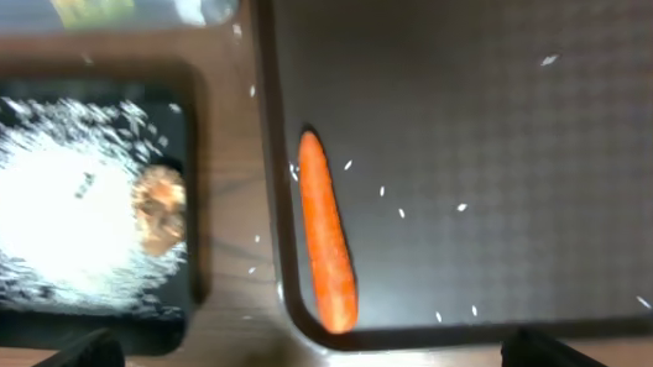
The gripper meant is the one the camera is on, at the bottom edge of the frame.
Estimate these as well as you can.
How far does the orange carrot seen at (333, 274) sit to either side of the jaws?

1.4 centimeters to the right

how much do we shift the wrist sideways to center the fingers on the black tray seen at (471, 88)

10.9 centimeters to the right

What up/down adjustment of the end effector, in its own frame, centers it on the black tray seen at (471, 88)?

2.5 centimeters up

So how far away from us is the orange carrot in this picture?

28.9 centimeters

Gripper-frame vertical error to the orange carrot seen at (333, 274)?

9.8 centimeters down

